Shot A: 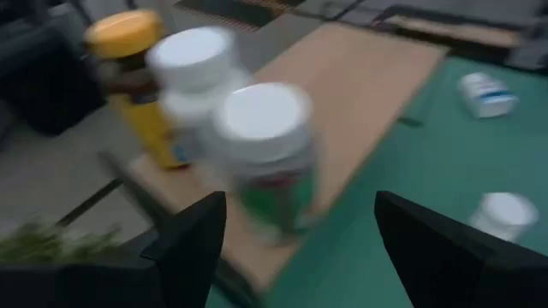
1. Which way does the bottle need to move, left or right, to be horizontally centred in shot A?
Right
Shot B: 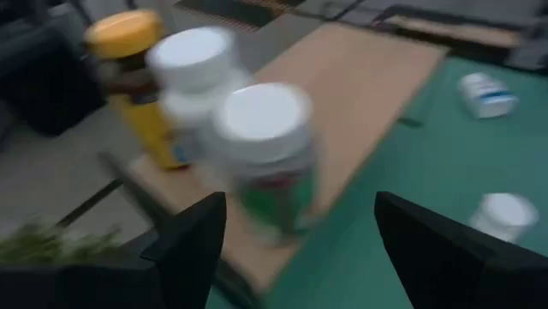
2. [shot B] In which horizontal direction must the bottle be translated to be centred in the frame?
Right
